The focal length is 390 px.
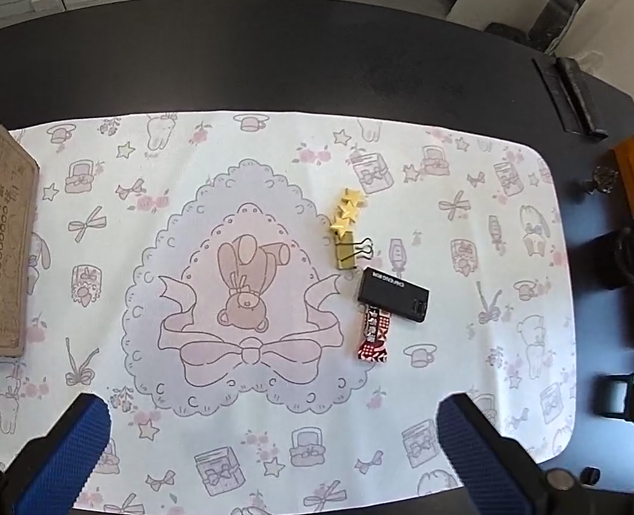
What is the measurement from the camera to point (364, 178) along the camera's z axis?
0.393 metres

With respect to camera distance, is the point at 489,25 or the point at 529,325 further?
the point at 489,25

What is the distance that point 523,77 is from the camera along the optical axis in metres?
0.501

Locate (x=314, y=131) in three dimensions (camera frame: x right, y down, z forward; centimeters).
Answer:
(-0.1, -13.2, 39.5)

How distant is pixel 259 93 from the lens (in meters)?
0.394

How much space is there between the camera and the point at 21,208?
0.287 m

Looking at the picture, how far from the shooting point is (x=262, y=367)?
0.329 m

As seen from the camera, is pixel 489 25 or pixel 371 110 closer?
pixel 371 110

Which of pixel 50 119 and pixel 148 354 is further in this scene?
pixel 50 119

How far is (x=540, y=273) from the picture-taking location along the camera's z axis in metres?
0.417

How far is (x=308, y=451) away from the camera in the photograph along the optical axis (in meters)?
0.319

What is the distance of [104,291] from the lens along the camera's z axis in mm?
315

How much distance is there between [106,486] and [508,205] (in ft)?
1.715

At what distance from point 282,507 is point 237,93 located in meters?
0.417

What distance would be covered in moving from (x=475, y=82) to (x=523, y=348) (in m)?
0.347

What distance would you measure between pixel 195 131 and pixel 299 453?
0.325 m

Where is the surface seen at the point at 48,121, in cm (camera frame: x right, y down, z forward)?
(-29.1, -15.9, 34.0)
